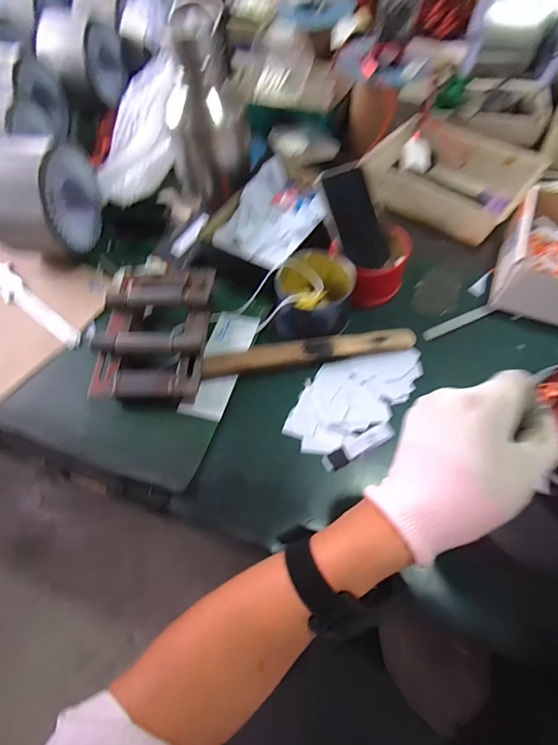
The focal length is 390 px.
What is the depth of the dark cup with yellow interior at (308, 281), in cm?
51.0
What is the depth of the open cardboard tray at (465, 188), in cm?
63.7
